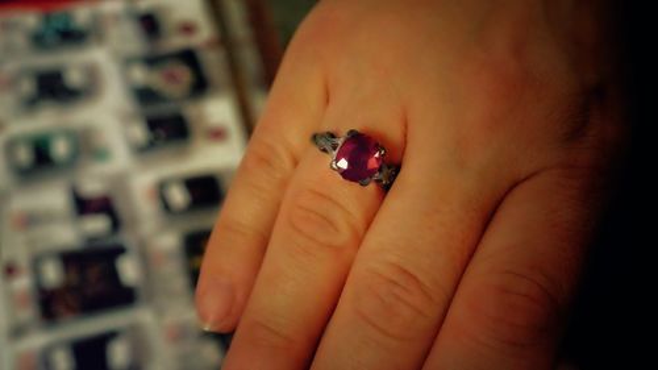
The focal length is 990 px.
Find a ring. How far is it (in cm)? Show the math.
Location: (357, 158)
Edges: (313, 134), (394, 178)
Size in pixels = √((394 - 313)² + (178 - 134)²) = 92 px
True size ≈ 1.9 cm
Depth = focal length × true size / size in pixels = 990 × 1.9 / 92 = 20.4 cm
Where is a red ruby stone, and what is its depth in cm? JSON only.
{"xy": [358, 158], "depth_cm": 20.5}
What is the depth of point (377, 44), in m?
0.226
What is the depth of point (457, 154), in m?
0.209
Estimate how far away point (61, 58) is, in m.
0.265
